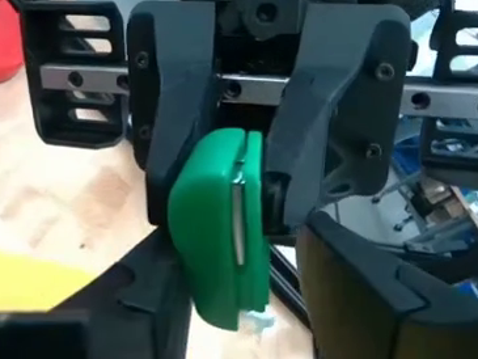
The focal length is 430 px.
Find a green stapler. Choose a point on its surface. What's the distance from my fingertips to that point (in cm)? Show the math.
Where the fingertips would meet: at (242, 222), depth ≈ 11.0 cm
Green stapler: at (220, 223), depth ≈ 7.2 cm
Ahead = object depth - fingertip depth = 7.2 - 11.0 = -3.8 cm
Right of the fingertips ≈ -0.7 cm
Down from the fingertips ≈ -0.6 cm
Straight-line distance = √(ahead² + right² + down²) = √((-3.8)² + (-0.7)² + (-0.6)²) = 3.9 cm
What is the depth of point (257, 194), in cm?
7.2
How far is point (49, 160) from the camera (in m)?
0.443
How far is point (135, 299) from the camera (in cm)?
6.2
